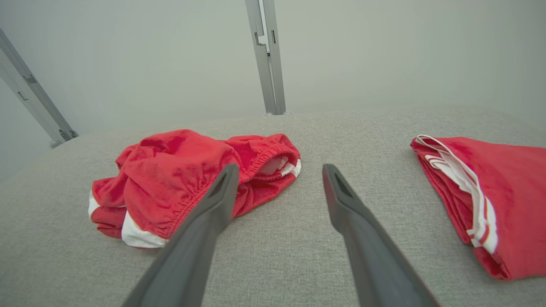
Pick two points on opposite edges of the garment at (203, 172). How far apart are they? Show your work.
Actual span: about 24.1 cm
Edge pixels: (90, 217), (288, 139)
Span in pixels = sqrt((288 - 90)^2 + (217 - 139)^2) = 213 px
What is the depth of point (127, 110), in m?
0.88
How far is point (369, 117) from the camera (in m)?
0.40
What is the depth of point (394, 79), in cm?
64.7
